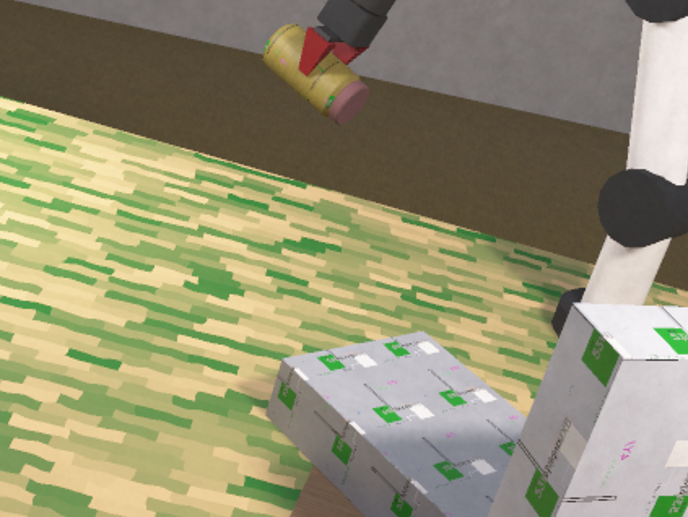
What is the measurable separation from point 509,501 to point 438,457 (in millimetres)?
168

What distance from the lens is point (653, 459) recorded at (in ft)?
2.61

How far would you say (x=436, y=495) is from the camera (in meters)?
0.95

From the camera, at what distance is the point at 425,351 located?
3.718 ft

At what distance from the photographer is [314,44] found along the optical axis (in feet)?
4.98

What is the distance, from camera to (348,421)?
1.01 metres

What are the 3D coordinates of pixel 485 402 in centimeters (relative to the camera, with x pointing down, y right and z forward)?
(11.9, 11.7, 108.7)

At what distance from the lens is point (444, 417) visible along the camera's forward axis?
1050 mm

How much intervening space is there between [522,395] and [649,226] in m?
0.21

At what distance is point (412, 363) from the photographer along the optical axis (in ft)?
3.64

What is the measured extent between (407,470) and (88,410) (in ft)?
0.84

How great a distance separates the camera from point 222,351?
115.6 centimetres

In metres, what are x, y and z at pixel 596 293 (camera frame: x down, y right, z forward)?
(0.036, 0.256, 1.328)
